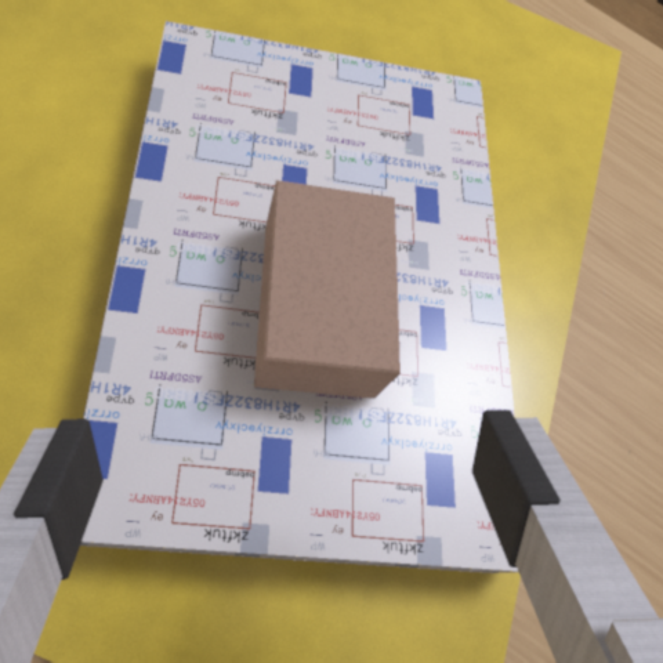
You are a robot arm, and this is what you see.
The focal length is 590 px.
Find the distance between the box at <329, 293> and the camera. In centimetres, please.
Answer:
19.8 centimeters
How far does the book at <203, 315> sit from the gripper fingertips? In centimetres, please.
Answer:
9.4 centimeters
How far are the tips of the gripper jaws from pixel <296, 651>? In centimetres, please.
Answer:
10.6 centimeters
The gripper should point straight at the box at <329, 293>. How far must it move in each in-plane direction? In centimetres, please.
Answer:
1.5 centimeters to the right / 0.4 centimeters up
